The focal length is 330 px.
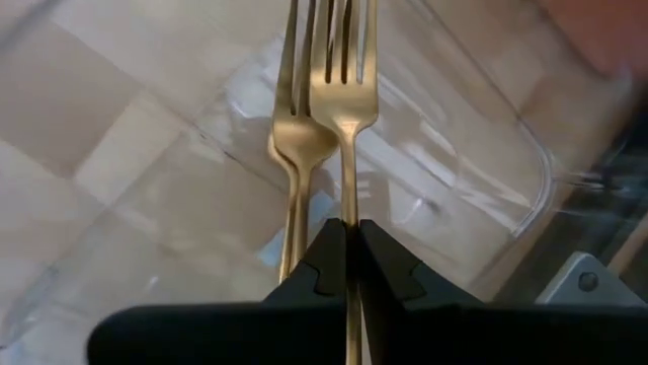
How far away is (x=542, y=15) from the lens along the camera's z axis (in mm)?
150

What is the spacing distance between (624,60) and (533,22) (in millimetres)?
44

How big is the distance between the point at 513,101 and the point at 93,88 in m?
0.180

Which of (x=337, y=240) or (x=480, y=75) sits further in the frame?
(x=480, y=75)

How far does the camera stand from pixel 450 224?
155mm

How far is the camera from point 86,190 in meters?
0.130

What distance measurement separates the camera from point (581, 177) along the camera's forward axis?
0.162 meters

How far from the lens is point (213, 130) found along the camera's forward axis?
0.440ft

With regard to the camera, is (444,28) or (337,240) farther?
(444,28)

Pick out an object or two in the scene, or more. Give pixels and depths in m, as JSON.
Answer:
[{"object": "gold fork", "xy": [344, 82], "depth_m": 0.110}]

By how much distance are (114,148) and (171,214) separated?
34 millimetres

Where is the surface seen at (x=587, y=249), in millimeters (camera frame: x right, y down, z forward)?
(119, 30, 146)

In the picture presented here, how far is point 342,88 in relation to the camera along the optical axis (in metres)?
0.110

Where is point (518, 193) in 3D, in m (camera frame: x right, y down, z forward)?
(0.095, 0.005, 0.158)

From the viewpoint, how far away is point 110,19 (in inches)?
4.91

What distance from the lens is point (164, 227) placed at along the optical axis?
135mm

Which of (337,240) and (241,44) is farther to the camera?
(241,44)

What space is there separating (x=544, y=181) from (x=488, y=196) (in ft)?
0.100
